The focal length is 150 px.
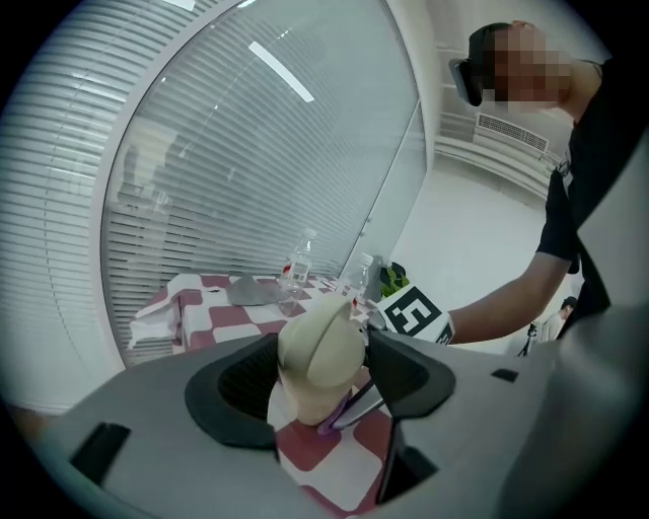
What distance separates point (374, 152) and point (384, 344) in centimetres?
96.4

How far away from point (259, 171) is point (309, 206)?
246mm

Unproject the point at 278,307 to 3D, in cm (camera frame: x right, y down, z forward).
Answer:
(-12.8, 13.3, 38.2)

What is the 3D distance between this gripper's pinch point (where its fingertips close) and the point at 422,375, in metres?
0.07

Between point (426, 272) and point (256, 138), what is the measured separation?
2.04 m

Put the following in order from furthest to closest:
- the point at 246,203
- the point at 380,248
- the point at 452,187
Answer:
the point at 452,187
the point at 380,248
the point at 246,203

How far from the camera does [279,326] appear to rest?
12.99 inches

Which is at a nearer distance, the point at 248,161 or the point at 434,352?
the point at 434,352

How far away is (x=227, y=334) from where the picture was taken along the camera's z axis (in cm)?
23.9

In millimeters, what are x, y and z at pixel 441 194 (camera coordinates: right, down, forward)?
(1574, -869, 1721)

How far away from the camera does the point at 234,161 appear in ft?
1.08

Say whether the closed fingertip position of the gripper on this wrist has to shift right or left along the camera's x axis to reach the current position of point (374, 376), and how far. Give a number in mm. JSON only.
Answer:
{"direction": "right", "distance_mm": 21}

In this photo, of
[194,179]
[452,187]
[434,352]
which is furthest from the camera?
[452,187]

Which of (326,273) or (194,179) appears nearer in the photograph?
(194,179)

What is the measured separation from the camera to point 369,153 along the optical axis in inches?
28.42

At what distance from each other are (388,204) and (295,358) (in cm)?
131.7

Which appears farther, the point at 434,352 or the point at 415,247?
the point at 415,247

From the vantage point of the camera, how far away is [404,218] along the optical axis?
1718 millimetres

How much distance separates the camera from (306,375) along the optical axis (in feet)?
0.23

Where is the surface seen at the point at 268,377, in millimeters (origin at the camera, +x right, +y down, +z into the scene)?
(-32, 67, 68)

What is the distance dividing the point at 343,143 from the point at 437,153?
7.666 ft

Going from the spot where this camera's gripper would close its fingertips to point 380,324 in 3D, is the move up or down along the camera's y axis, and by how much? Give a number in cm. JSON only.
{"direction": "down", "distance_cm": 2.9}

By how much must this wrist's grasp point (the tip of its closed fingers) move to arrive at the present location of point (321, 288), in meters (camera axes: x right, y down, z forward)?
(-0.030, 0.090, 0.583)

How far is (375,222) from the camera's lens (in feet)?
3.65

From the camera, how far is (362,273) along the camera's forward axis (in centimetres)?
33.2

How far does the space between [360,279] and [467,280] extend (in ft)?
6.61

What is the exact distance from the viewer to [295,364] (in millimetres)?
71
